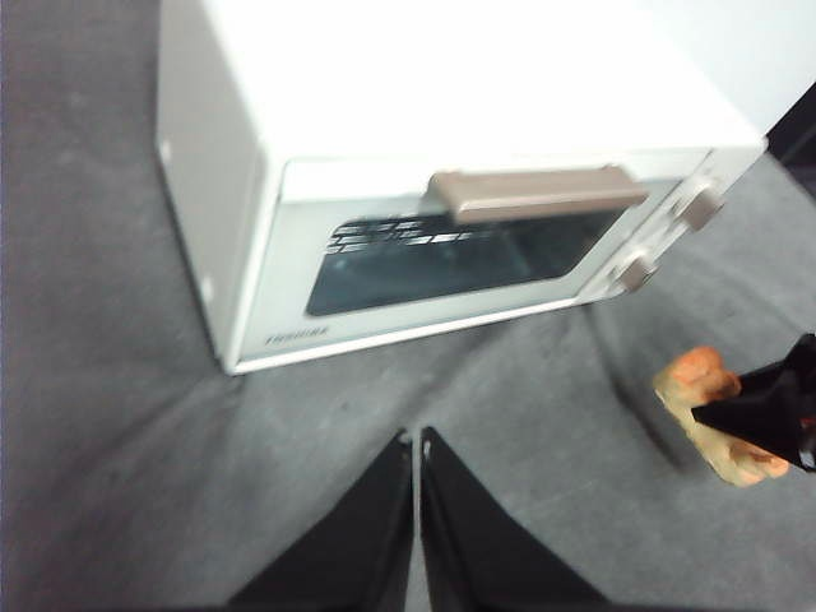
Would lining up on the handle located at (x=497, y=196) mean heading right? Yes.
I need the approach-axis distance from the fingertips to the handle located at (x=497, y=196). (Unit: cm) 17.6 centimeters.
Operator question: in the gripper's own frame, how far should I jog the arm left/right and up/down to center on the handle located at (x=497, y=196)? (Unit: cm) 3.8 centimeters right and 2.3 centimeters up.
